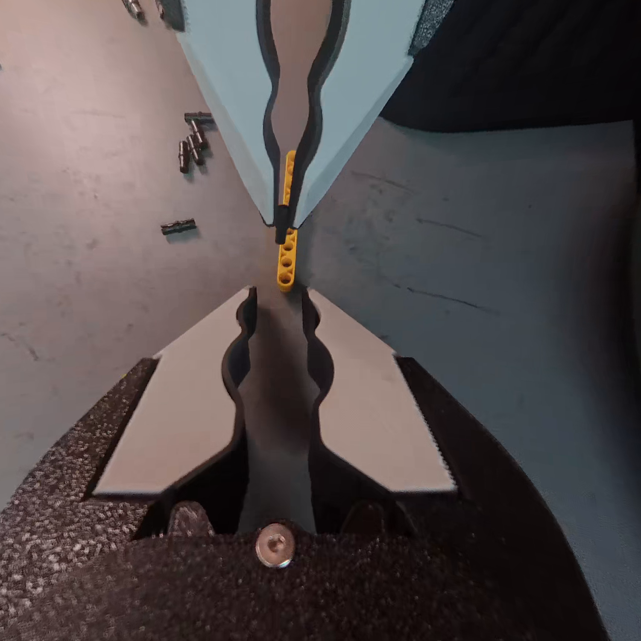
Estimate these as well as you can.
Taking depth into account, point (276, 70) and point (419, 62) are 4.6 inches apart.
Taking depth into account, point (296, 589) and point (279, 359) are 4.2 inches apart.
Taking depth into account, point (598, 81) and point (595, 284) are 4.0 inches apart.
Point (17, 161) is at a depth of 6.4 inches.
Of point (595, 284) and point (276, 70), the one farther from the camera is point (595, 284).
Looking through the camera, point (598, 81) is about 7.4 inches away.
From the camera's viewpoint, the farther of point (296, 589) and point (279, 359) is point (279, 359).
